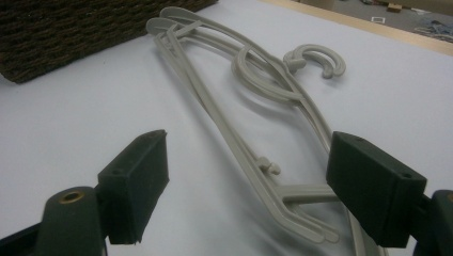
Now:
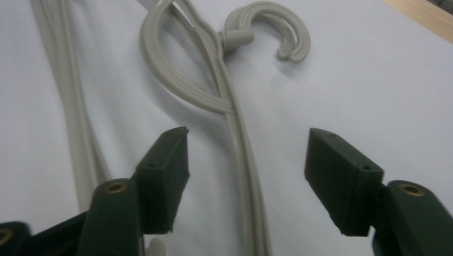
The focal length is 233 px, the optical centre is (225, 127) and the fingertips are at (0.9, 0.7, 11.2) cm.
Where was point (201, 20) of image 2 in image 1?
[271, 56]
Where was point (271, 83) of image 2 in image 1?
[323, 92]
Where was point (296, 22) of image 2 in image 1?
[333, 54]
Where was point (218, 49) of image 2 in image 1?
[286, 69]
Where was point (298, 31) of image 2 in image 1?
[335, 59]
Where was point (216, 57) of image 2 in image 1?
[285, 73]
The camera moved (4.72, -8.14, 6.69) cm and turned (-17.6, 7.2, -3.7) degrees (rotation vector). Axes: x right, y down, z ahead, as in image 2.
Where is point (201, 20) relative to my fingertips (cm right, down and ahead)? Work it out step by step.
Same point in image 1: (271, 56)
Lens distortion: small
Corrected for the turn = (271, 56) rotated by (17.6, -7.2, 3.7) degrees = (253, -28)
Disparity in x = 253 − 201 = 52 px
Pixels from centre = 253 − 225 = 28 px
Depth = (focal length × move right − pixels from centre × move ahead) / disparity = (233 × 4.72 − 28 × 6.69) / 52 = (1099.76 − 187.32) / 52 = 912.44 / 52 = 17.5 cm
Right of the camera = (x − centre x) × depth / focal length = (201 − 225) × 17.5 / 233 = -1.8 cm
Down from the camera = (y − centre y) × depth / focal length = (20 − 127) × 17.5 / 233 = -8.0 cm
From the fingertips = (right, down, depth) − fingertips = (-1.8, -8.0, 17.5) − (0.9, 0.7, 11.2) = (-2.7, -8.7, 6.3) cm
Between the fingers? no
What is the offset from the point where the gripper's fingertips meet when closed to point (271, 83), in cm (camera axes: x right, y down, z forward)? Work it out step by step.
Same point in image 1: (323, 92)
Lens distortion: small
Corrected for the turn = (323, 92) rotated by (17.6, -7.2, 3.7) degrees = (302, 22)
Disparity in y = 22 − 83 = -61 px
Pixels from centre = 22 − 127 = -105 px
Depth = (focal length × move down − pixels from centre × move ahead) / disparity = (233 × (-8.14) − (-105) × 6.69) / (-61) = (-1896.62 − (-702.45)) / (-61) = -1194.17 / (-61) = 19.6 cm
Right of the camera = (x − centre x) × depth / focal length = (271 − 225) × 19.6 / 233 = 3.9 cm
Down from the camera = (y − centre y) × depth / focal length = (83 − 127) × 19.6 / 233 = -3.7 cm
From the fingertips = (right, down, depth) − fingertips = (3.9, -3.7, 19.6) − (0.9, 0.7, 11.2) = (3.0, -4.4, 8.4) cm
Between the fingers? no
